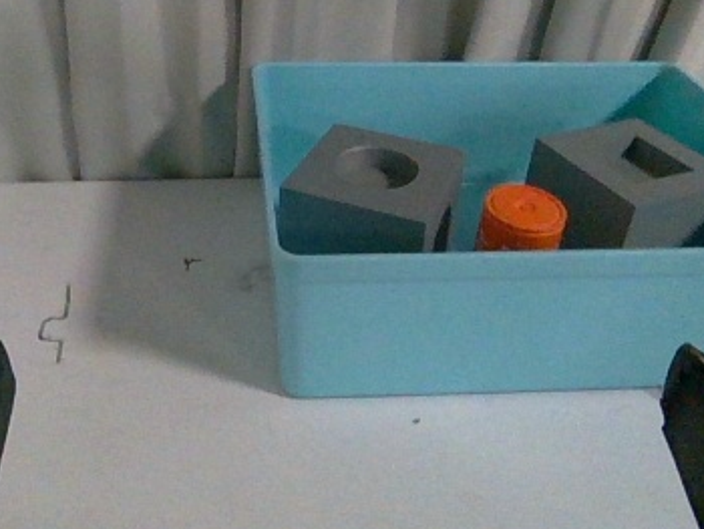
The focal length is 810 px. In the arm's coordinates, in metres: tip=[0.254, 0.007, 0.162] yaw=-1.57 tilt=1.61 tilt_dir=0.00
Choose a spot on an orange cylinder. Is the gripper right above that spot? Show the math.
Orange cylinder: at (523, 218)
Spot straight below the gripper: below the image
Offset right in the image: about 0.152 m
Offset up in the image: about 0.305 m
Image right, in the arm's axes = (cos(yaw), sin(yaw)) = (cos(-1.57), sin(-1.57)) = (0.001, -1.000)
Image up, in the arm's axes = (-sin(yaw), cos(yaw)) = (1.000, 0.001)
Move = offset right * image right + offset up * image up = 0.152 * (0.001, -1.000) + 0.305 * (1.000, 0.001) = (0.305, -0.152) m
Target = tip + move = (0.254, 0.007) + (0.305, -0.152) = (0.559, -0.145) m
Length of the move = sqrt(0.305^2 + (-0.152)^2) = 0.341 m
Lined up (within 0.02 m)? 0.341 >= 0.02, so no
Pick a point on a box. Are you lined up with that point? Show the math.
Box: at (453, 322)
Spot straight below the gripper: below the image
Offset right in the image: about 0.102 m
Offset up in the image: about 0.245 m
Image right, in the arm's axes = (cos(yaw), sin(yaw)) = (cos(-1.57), sin(-1.57)) = (0.001, -1.000)
Image up, in the arm's axes = (-sin(yaw), cos(yaw)) = (1.000, 0.001)
Move = offset right * image right + offset up * image up = 0.102 * (0.001, -1.000) + 0.245 * (1.000, 0.001) = (0.245, -0.102) m
Target = tip + move = (0.254, 0.007) + (0.245, -0.102) = (0.499, -0.095) m
Length of the move = sqrt(0.245^2 + (-0.102)^2) = 0.265 m
Lined up (within 0.02 m)? 0.265 >= 0.02, so no
